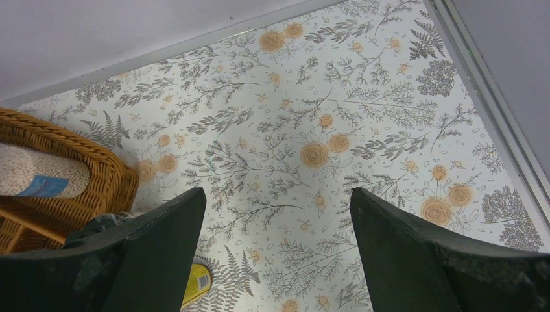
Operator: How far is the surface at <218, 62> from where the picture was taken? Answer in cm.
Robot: About 46.1 cm
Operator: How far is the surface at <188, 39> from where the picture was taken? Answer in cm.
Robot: About 47.8 cm
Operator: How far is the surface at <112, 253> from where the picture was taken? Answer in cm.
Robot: About 7.0 cm
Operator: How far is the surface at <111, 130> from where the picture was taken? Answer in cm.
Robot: About 45.2 cm
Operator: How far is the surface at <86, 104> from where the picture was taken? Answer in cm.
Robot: About 46.8 cm
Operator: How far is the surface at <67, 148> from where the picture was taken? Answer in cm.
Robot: About 43.5 cm
